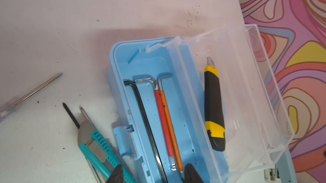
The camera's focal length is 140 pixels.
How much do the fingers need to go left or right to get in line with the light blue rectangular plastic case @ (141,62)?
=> Left: 2 centimeters
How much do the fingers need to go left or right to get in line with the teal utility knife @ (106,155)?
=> Left: 7 centimeters
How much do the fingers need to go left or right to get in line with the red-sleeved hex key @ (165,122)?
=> Right: 3 centimeters
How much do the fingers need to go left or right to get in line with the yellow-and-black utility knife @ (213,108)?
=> Right: 11 centimeters
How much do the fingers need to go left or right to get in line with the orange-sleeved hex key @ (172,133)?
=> Right: 4 centimeters
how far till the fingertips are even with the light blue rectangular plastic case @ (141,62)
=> Approximately 23 centimeters
